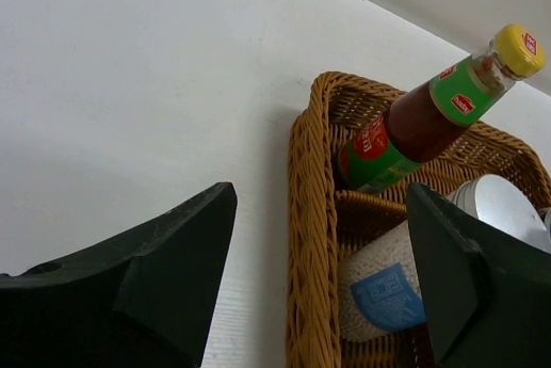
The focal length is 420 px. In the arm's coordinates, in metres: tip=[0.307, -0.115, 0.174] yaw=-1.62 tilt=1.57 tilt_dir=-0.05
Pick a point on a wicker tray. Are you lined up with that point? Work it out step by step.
Wicker tray: pixel (334, 222)
Where the gripper would land if it went straight down: (189, 314)
Error right in the image ≈ 0.066 m
Error up in the image ≈ 0.055 m
Image right, in the arm's axes = (cos(yaw), sin(yaw)) = (cos(-1.62), sin(-1.62)) = (-0.049, -0.999)
Image up, in the arm's axes = (-sin(yaw), cos(yaw)) = (0.999, -0.049)
Move = error right · image right + error up · image up = 0.066 · (-0.049, -0.999) + 0.055 · (0.999, -0.049) = (0.052, -0.069) m
Target = tip + move = (0.307, -0.115) + (0.052, -0.069) = (0.359, -0.184) m
Length of the move = √(0.052² + (-0.069)²) = 0.086 m
Lined up (within 0.02 m)? 0.086 ≥ 0.02, so no
